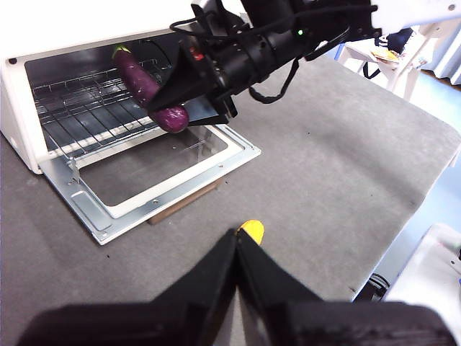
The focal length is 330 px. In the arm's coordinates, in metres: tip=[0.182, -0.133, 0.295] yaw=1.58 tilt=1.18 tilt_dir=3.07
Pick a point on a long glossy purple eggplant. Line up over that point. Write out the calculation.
Long glossy purple eggplant: at (147, 91)
Going straight down, the gripper lands: below the picture
Offset right in the picture ≈ -0.094 m
Offset up in the picture ≈ 0.309 m
Picture right, in the arm's axes = (cos(yaw), sin(yaw)) = (cos(1.58), sin(1.58)) = (-0.009, 1.000)
Picture up, in the arm's axes = (-sin(yaw), cos(yaw)) = (-1.000, -0.009)
Move = offset right × picture right + offset up × picture up = -0.094 × (-0.009, 1.000) + 0.309 × (-1.000, -0.009) = (-0.308, -0.097) m
Target = tip + move = (0.182, -0.133) + (-0.308, -0.097) = (-0.126, -0.230) m
Length of the move = √((-0.308)² + (-0.097)²) = 0.323 m
Lined up before moving (within 0.02 m)? 0.323 ≥ 0.02, so no
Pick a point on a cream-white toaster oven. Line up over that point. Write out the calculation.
Cream-white toaster oven: at (22, 108)
Going straight down, the gripper lands: below the picture
Offset right in the picture ≈ -0.227 m
Offset up in the picture ≈ 0.261 m
Picture right, in the arm's axes = (cos(yaw), sin(yaw)) = (cos(1.58), sin(1.58)) = (-0.009, 1.000)
Picture up, in the arm's axes = (-sin(yaw), cos(yaw)) = (-1.000, -0.009)
Move = offset right × picture right + offset up × picture up = -0.227 × (-0.009, 1.000) + 0.261 × (-1.000, -0.009) = (-0.259, -0.229) m
Target = tip + move = (0.182, -0.133) + (-0.259, -0.229) = (-0.077, -0.362) m
Length of the move = √((-0.259)² + (-0.229)²) = 0.346 m
Lined up before moving (within 0.02 m)? 0.346 ≥ 0.02, so no
